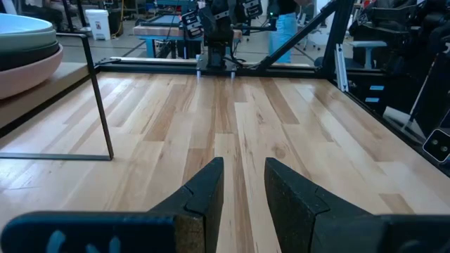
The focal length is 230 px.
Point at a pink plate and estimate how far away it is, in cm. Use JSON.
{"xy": [19, 78], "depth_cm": 17.0}
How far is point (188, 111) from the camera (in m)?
0.50
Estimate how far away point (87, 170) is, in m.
0.33
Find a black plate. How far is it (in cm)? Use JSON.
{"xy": [16, 59], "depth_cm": 16.5}
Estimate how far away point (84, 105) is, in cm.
50.5
